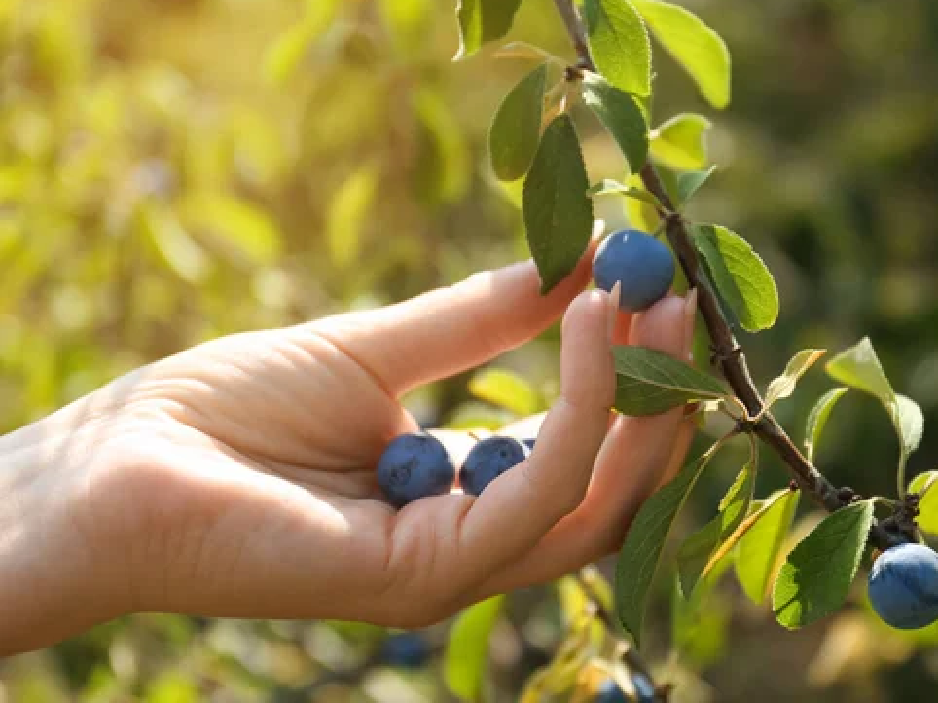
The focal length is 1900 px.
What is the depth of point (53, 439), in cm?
53.1
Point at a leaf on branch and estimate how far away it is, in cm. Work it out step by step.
Pixel: (650, 546)
Opposite edges: (621, 624), (711, 450)
Span in the image = √((711 - 621)² + (624 - 450)²) = 196 px
True span ≈ 4.9 cm
Depth = focal length × true span / span in the image = 1900 × 4.9 / 196 = 47.5 cm
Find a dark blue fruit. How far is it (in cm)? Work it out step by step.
Pixel: (909, 587)
Opposite edges: (907, 628), (911, 544)
Span in the image = √((911 - 907)² + (628 - 544)²) = 84 px
True span ≈ 2.0 cm
Depth = focal length × true span / span in the image = 1900 × 2.0 / 84 = 45.2 cm
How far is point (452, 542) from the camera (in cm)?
49.3
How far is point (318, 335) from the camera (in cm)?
54.9
